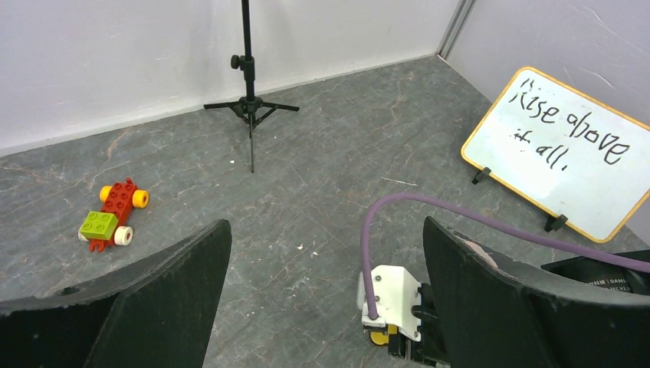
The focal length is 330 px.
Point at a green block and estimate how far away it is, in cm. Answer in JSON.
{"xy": [100, 224], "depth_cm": 43.9}
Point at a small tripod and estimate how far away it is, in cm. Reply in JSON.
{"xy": [244, 107], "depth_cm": 58.5}
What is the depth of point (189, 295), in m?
0.104
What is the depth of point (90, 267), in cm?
45.2
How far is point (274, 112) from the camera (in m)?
0.679
